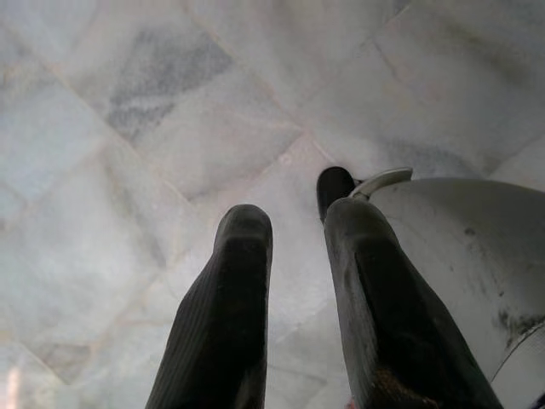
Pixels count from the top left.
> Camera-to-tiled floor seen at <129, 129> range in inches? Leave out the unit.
26.2
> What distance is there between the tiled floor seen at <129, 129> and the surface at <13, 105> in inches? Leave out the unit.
9.4
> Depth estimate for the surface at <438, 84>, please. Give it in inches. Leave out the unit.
24.5
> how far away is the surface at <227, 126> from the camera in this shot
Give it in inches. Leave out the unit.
25.6
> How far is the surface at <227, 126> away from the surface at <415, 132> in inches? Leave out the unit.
13.7
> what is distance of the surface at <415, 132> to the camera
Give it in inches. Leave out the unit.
24.8
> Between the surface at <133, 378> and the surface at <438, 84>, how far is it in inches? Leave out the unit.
32.9
